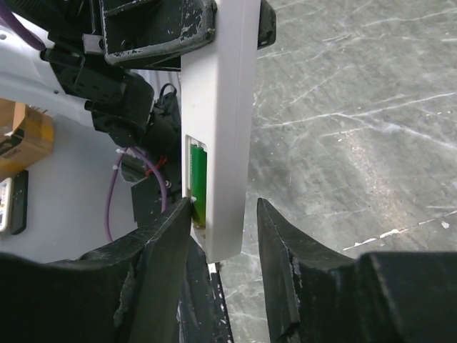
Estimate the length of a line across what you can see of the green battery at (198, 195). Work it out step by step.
Actual span ~ 4.1 cm
Edges: (198, 146), (198, 226)
Apparent span = 226 - 146 = 80 px
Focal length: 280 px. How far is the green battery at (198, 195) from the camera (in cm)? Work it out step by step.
Distance from the camera = focal length * actual span / apparent span = 280 * 4.1 / 80 = 14.3 cm
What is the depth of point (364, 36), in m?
0.39
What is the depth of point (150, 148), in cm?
43.5
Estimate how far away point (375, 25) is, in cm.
39.2
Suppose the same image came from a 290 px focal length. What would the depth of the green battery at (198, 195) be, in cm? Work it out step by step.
Distance from the camera = focal length * actual span / apparent span = 290 * 4.1 / 80 = 14.9 cm
